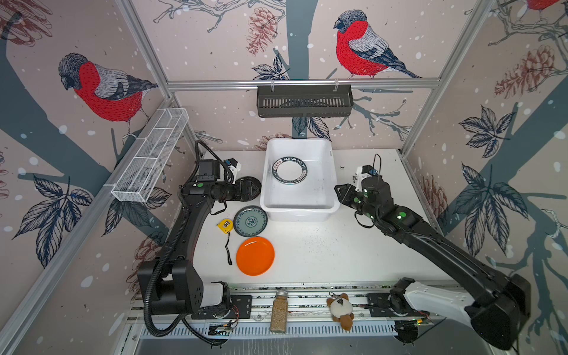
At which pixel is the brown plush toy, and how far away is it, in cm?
(341, 308), 71.7 cm
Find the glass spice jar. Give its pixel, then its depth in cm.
(280, 301), 71.9 cm
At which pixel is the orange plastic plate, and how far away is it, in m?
(255, 256), 0.848 m
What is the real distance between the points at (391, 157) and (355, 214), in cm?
68.7
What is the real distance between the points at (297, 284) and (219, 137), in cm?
85.2
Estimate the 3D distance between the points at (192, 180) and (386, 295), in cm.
76.4
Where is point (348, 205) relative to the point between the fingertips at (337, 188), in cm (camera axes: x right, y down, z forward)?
1.6, 4.7, -9.1
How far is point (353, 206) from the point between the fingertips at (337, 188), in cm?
11.0
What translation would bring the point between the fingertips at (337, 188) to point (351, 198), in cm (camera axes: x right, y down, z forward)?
2.2, 2.3, -10.6
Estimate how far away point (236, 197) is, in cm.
72.7
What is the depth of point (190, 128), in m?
1.141
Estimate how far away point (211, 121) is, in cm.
111.7
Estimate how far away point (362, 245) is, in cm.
89.2
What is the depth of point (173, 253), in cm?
42.7
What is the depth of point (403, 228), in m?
0.515
